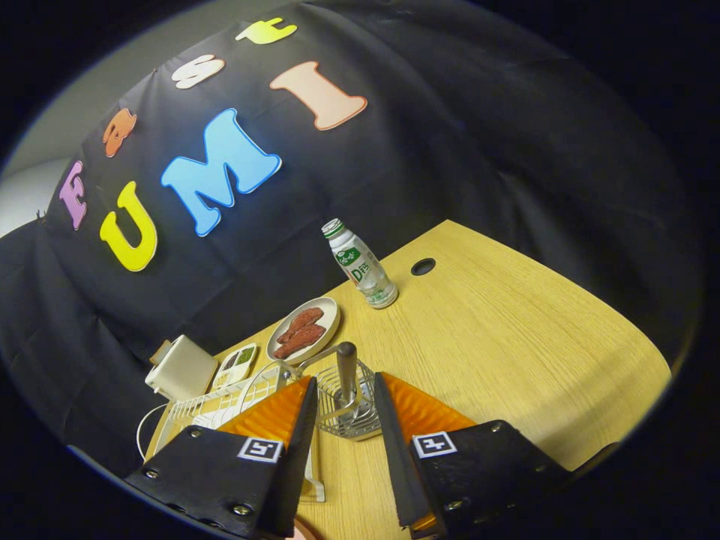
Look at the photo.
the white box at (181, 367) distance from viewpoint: 0.492 m
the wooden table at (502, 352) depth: 0.225 m
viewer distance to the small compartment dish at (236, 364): 0.555 m
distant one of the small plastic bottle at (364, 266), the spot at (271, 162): the spot at (271, 162)
